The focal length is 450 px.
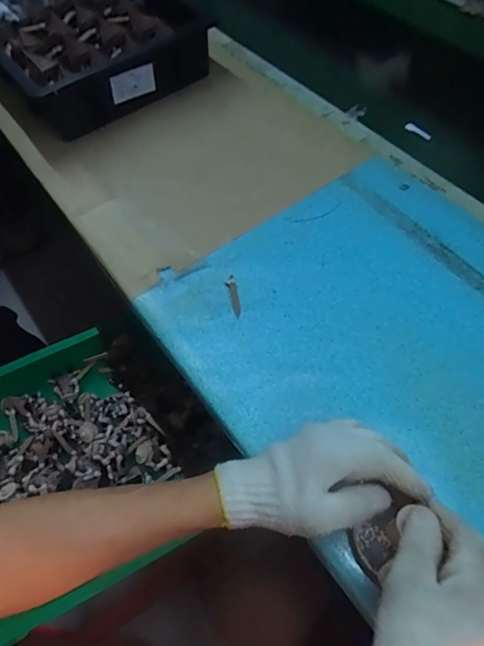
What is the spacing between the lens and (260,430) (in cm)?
45.4

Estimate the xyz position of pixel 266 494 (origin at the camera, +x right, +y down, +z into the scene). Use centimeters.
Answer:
(2.0, 13.8, 36.2)

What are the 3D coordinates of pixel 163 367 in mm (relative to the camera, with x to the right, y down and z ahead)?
(-130, 74, 752)

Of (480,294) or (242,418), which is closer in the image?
(242,418)

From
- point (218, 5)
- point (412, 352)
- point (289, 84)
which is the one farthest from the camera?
point (218, 5)

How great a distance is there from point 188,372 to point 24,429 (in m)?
0.377

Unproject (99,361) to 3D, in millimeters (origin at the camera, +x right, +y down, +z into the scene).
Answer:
(-239, 64, 759)

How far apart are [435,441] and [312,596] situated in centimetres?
70.5

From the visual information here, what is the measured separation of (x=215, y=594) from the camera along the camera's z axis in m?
0.992

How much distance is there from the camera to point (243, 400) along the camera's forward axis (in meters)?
0.470

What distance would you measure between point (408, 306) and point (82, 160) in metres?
0.502

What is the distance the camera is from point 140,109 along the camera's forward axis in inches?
29.13

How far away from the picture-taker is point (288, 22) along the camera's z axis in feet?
4.149

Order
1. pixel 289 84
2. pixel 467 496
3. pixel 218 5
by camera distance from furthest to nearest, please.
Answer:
pixel 218 5
pixel 289 84
pixel 467 496

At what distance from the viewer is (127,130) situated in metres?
0.703

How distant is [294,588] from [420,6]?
4.582 feet

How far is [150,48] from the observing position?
2.247ft

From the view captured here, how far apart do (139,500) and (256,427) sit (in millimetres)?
141

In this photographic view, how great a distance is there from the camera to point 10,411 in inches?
28.79

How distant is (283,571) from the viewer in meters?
0.994

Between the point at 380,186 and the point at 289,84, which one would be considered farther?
the point at 289,84

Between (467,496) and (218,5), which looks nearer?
(467,496)

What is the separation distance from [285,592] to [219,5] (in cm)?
140.8
